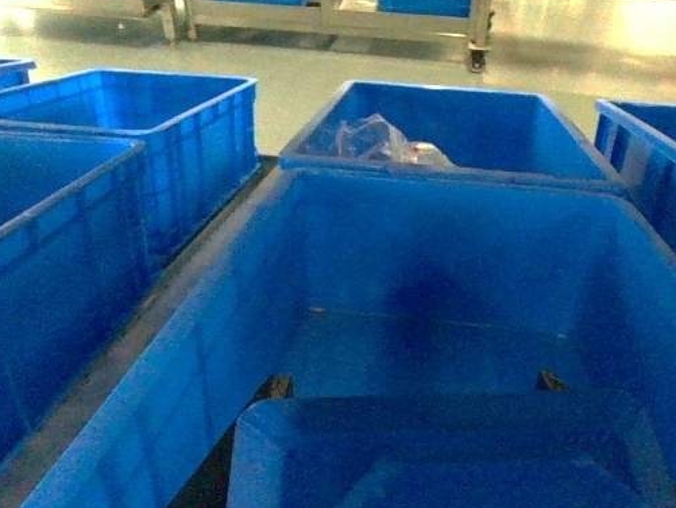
which is deeper the surface at (232, 103) or the surface at (192, 343) The surface at (232, 103)
Where along the depth axis is the surface at (153, 241), counting from the camera? [centimetres] Approximately 66.6 centimetres
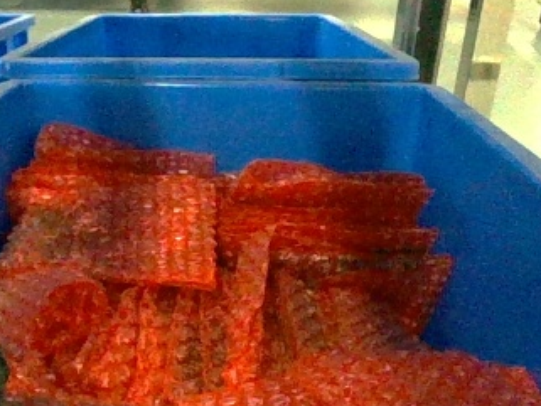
which is deeper the surface at (122, 267) or the surface at (54, 93) The surface at (54, 93)
Where along the depth axis is the surface at (423, 194), counting from the camera? [centimetres] Approximately 48.7 centimetres
